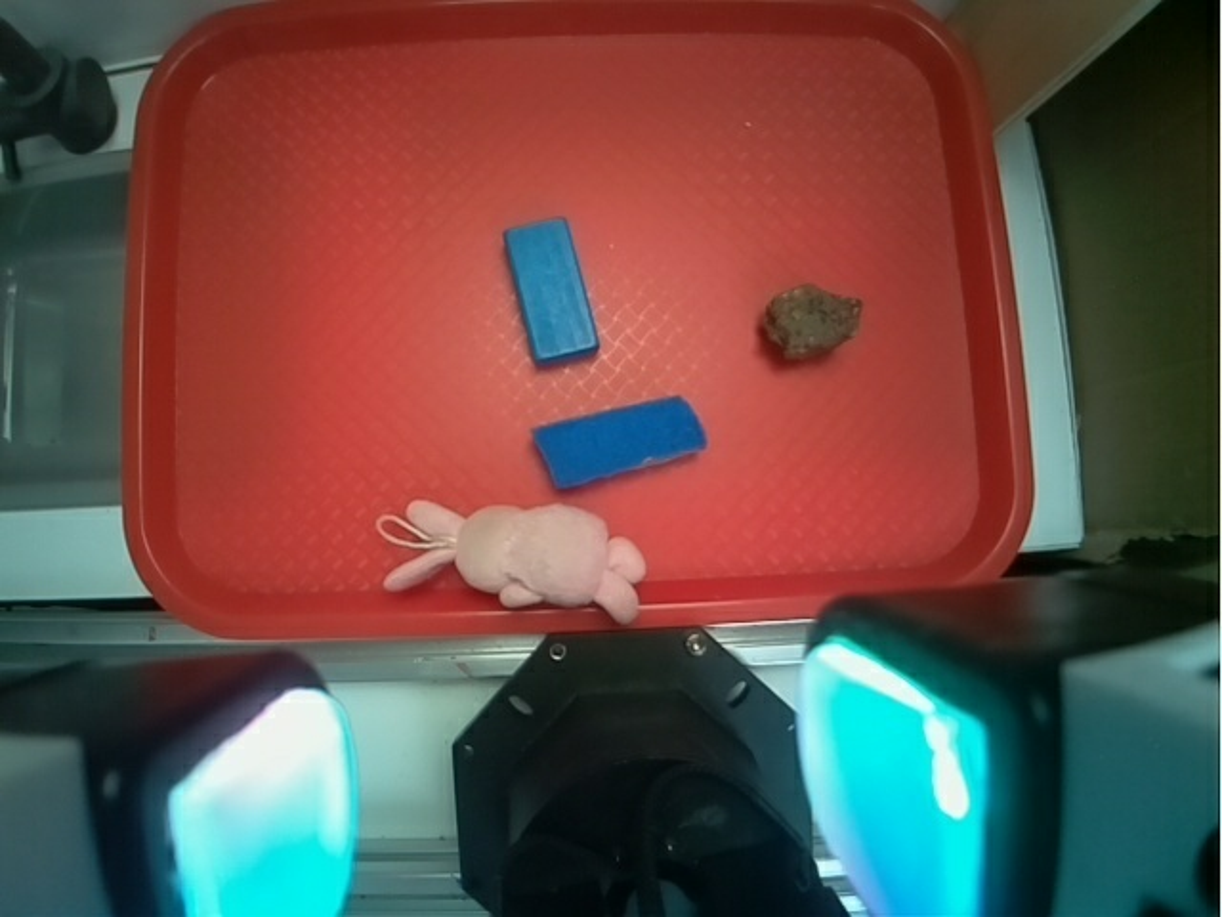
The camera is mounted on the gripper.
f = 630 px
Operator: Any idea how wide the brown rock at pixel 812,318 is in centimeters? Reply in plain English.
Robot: My estimate is 4.5 cm.
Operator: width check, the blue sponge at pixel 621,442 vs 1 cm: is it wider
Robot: Yes
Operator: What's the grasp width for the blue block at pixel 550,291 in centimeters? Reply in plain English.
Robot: I'd say 3.0 cm.
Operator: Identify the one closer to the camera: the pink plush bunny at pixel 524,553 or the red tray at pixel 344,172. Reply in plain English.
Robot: It's the pink plush bunny.
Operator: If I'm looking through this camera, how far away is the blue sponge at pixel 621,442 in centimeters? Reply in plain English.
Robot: The blue sponge at pixel 621,442 sits about 27.7 cm away.
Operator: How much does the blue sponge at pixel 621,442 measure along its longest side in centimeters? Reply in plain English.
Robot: I make the blue sponge at pixel 621,442 about 7.1 cm.
